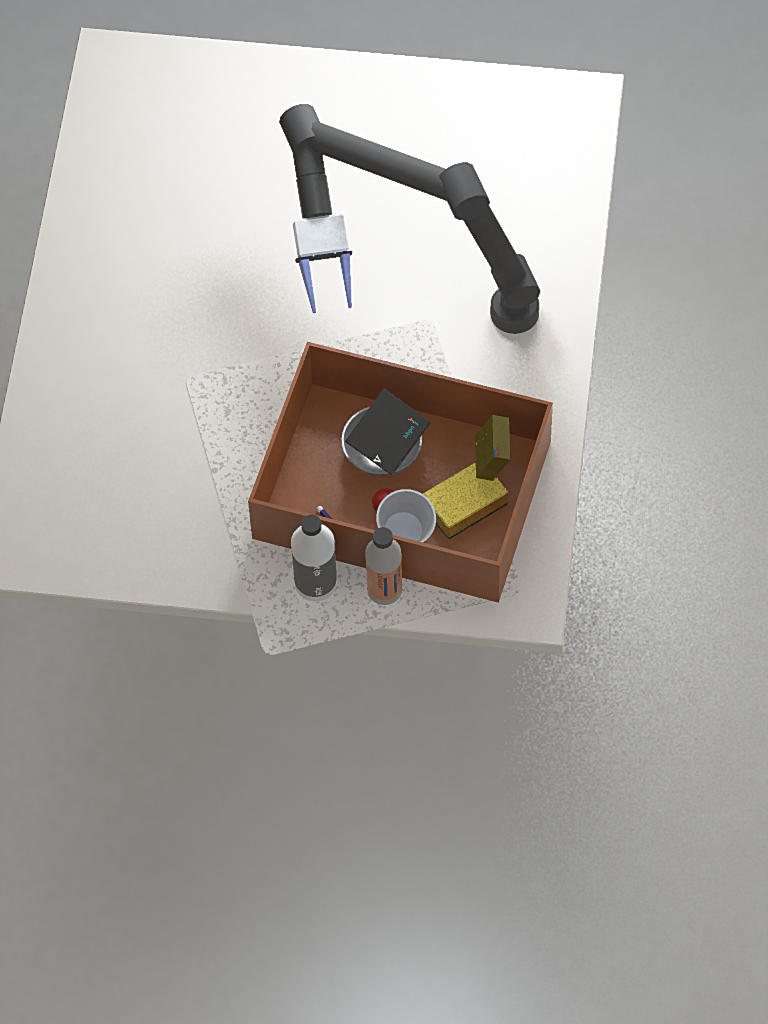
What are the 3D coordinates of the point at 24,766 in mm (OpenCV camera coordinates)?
(-634, 449, 6010)

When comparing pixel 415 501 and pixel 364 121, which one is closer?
pixel 415 501

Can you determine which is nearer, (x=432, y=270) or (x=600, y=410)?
(x=432, y=270)

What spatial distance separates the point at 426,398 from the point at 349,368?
131 mm

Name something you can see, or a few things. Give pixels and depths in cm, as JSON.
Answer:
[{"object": "sponge", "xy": [465, 500], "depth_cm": 529.6}]

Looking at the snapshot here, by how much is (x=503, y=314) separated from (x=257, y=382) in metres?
0.410

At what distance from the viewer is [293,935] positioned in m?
5.844

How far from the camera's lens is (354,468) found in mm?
5373

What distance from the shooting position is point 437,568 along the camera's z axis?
5.218m

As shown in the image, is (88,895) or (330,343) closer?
(330,343)

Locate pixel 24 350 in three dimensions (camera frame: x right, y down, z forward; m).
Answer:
(-0.580, -0.260, 5.497)

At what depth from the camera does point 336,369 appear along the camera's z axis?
5.388 metres

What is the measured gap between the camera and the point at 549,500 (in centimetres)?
534.4

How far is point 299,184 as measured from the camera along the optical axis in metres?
5.305

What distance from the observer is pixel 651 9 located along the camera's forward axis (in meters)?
6.800

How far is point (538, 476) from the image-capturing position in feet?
17.547

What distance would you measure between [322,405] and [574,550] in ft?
3.024

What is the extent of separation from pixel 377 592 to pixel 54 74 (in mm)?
1926
